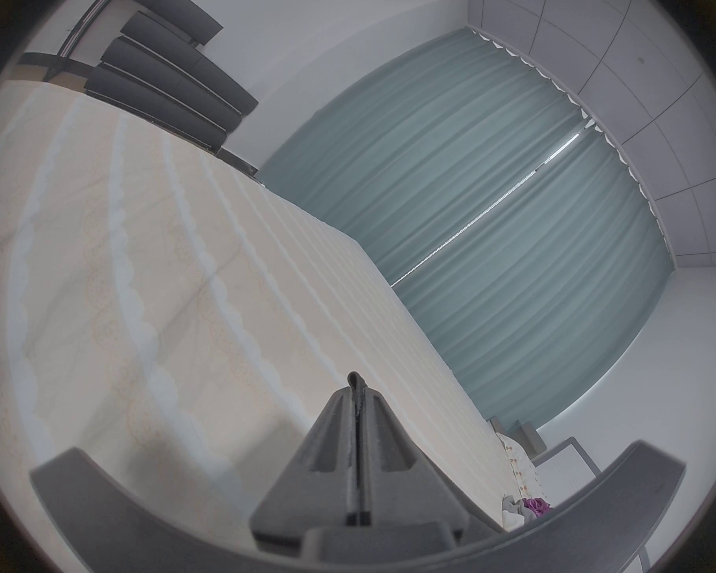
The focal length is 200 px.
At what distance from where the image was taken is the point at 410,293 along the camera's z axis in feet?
4.532

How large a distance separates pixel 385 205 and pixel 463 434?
1391 mm

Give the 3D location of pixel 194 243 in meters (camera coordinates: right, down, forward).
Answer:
(-0.155, -0.041, 0.160)

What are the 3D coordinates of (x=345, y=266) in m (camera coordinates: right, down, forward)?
(-0.034, -0.057, 0.574)

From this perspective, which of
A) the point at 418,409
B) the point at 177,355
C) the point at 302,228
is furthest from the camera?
the point at 302,228

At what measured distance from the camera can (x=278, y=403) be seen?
135 millimetres

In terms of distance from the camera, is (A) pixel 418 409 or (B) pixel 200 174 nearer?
(B) pixel 200 174

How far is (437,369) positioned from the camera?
2.335 ft

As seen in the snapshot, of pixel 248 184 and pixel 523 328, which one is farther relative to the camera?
pixel 523 328

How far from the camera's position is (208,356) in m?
0.114

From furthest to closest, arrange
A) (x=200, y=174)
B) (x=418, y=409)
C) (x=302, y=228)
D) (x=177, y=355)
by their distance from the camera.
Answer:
(x=302, y=228), (x=418, y=409), (x=200, y=174), (x=177, y=355)

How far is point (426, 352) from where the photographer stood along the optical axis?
729mm

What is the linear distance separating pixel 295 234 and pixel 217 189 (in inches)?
7.12

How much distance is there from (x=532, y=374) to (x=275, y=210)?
72.28 inches

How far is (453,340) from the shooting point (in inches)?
51.38

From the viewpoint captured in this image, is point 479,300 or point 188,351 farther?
point 479,300

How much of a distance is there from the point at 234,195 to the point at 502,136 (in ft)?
5.908

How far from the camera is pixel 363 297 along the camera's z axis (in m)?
0.509

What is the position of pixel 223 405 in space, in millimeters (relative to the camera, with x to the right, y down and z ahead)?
(-84, 73, 101)

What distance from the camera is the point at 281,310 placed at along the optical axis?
0.216 metres

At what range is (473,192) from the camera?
1224mm

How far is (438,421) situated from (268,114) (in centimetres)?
210.5

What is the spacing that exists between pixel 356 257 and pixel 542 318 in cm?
136.7
